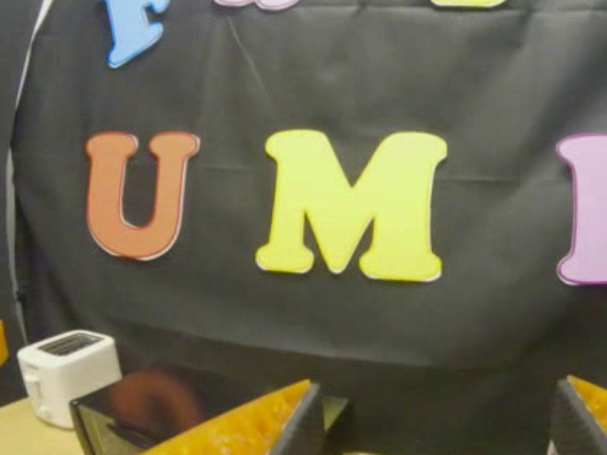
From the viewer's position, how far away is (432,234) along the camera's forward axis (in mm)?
761

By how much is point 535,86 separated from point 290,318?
0.655 meters

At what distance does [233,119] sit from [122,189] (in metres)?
0.322

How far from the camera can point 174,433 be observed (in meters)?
0.508

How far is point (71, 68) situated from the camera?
3.571ft

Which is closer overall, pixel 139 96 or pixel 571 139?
pixel 571 139

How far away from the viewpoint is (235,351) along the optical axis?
0.893 meters

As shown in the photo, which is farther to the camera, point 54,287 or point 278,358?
point 54,287

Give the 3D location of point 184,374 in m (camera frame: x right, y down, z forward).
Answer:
(-0.208, 0.269, 0.710)

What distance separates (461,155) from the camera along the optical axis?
748 millimetres

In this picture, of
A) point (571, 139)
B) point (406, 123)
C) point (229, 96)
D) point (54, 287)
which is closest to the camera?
point (571, 139)

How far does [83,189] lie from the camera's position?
103.9 centimetres

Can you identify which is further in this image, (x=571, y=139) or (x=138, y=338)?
(x=138, y=338)

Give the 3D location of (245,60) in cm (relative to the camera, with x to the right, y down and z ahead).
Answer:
(-13.8, -38.7, 90.5)

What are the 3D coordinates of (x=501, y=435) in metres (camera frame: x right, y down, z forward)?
(0.333, 0.441, 0.707)

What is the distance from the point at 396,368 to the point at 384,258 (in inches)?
8.95

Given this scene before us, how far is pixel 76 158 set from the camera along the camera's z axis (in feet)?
3.459

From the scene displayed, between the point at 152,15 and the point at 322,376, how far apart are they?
3.279 ft

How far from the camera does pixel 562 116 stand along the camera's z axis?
677 mm

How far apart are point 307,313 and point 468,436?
1.302ft

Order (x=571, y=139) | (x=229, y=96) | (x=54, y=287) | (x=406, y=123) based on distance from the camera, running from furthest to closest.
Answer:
(x=54, y=287) > (x=229, y=96) > (x=406, y=123) > (x=571, y=139)

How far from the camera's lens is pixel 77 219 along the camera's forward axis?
1047mm

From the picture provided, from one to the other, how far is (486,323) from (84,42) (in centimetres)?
125.0
